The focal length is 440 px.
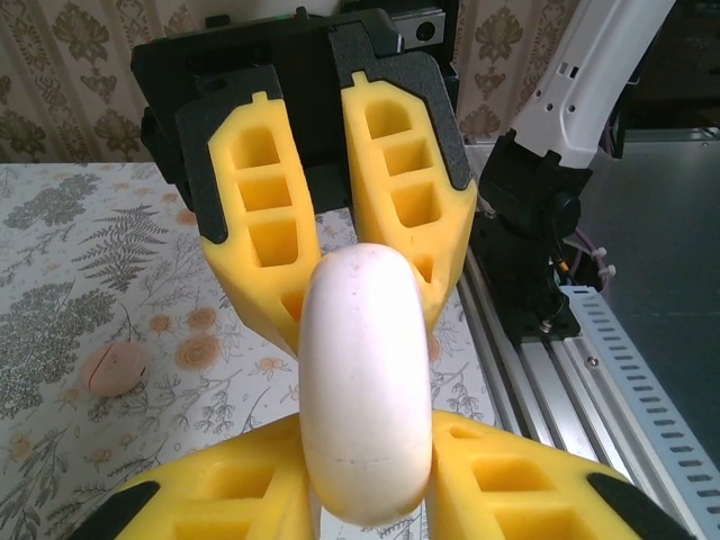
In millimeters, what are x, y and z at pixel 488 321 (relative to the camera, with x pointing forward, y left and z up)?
(436, -124, -50)

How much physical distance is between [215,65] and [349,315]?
89 mm

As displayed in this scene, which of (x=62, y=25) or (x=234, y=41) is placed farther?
(x=62, y=25)

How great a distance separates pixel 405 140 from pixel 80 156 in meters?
0.753

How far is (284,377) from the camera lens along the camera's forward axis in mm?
380

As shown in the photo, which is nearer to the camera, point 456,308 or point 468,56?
point 456,308

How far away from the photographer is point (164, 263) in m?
0.483

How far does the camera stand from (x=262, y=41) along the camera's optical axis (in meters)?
0.115

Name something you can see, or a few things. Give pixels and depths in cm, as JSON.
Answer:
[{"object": "earbud", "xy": [113, 368], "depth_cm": 37.2}]

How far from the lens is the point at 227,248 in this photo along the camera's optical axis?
0.314 ft

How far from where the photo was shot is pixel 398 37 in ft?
0.368

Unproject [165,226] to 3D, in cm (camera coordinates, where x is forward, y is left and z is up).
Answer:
(53.0, 24.1, 5.4)

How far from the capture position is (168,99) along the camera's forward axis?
118mm

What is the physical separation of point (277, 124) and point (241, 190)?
0.018 metres

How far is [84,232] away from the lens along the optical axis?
51.9cm

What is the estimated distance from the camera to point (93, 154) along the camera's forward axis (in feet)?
2.240

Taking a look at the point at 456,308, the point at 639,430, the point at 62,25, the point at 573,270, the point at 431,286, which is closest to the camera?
the point at 431,286

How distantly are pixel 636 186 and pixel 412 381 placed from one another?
708mm
